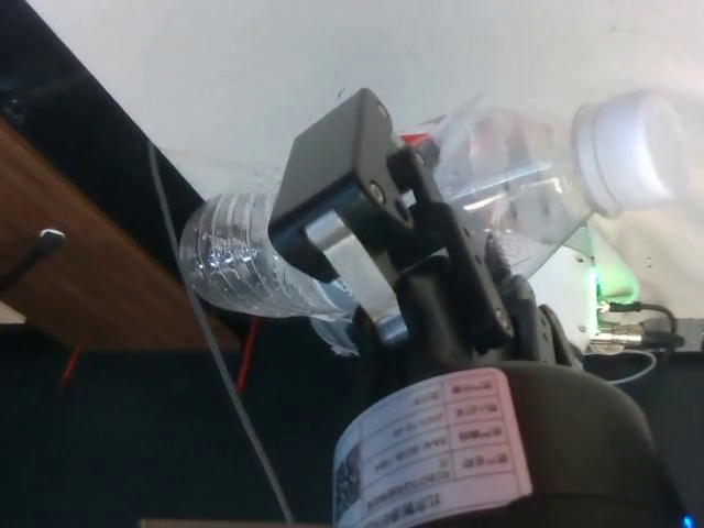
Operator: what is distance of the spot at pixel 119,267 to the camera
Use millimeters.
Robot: ~1029 mm
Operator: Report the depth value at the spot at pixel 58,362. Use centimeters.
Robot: ~137.3 cm
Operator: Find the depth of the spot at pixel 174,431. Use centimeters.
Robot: ~122.0 cm
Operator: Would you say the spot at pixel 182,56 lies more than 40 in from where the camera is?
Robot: nope
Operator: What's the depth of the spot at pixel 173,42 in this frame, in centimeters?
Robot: ~57.6 cm
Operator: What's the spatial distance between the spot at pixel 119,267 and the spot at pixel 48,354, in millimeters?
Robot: ~482 mm
